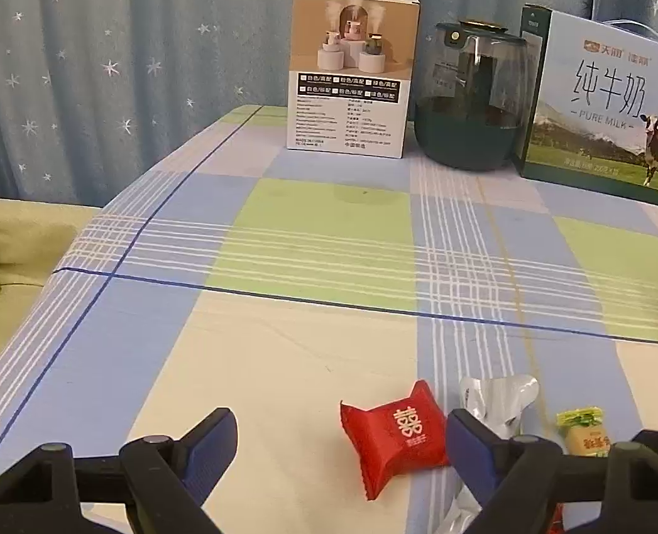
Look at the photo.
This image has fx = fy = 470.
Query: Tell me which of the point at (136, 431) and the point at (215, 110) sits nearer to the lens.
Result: It's the point at (136, 431).
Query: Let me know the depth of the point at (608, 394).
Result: 253mm or so.
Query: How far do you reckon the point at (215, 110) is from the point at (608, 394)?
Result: It's about 733mm.
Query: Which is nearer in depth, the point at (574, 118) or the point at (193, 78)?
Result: The point at (574, 118).
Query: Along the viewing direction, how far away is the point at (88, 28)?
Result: It's about 687mm away.
